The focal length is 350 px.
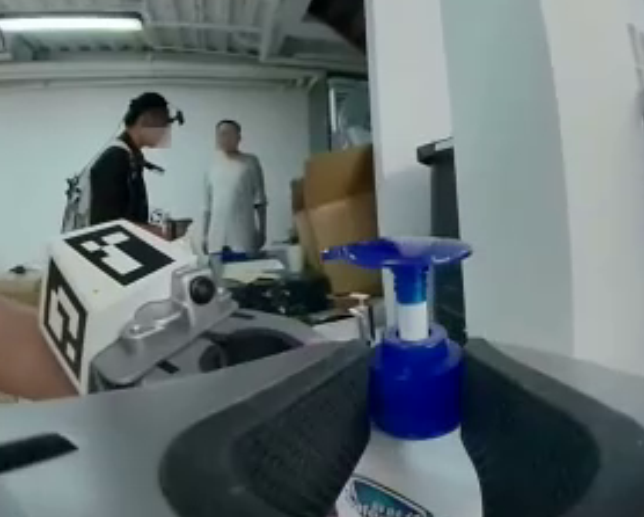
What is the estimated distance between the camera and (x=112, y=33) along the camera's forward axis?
9.162 ft

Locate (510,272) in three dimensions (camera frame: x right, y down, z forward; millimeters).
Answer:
(249, 28, 430)

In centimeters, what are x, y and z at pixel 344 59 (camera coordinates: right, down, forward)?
(14.6, -193.4, 308.7)

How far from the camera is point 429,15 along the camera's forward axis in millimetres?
1209

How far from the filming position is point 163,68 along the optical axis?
3103 mm

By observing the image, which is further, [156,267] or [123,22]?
[123,22]

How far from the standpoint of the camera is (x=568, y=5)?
29.0 centimetres

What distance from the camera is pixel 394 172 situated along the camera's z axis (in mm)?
1286

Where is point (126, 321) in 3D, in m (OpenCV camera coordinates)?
(-0.107, 0.037, 0.194)

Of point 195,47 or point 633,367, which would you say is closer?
point 633,367

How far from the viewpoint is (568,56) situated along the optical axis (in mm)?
298

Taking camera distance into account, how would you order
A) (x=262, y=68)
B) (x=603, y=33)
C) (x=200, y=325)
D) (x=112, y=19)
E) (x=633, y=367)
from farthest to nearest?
(x=262, y=68)
(x=112, y=19)
(x=633, y=367)
(x=603, y=33)
(x=200, y=325)

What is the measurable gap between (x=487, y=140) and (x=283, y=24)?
2766 millimetres

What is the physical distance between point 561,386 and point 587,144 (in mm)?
388

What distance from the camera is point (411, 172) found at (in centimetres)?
129.1

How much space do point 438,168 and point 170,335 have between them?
100.8 centimetres

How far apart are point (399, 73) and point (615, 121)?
1060mm

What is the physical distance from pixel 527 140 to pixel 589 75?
12.7cm

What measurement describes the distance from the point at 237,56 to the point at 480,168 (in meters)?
3.575

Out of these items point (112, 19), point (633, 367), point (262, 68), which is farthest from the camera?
point (262, 68)

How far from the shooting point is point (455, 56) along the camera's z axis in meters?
0.451

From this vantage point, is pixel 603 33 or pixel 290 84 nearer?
pixel 603 33

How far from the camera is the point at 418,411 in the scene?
108 mm
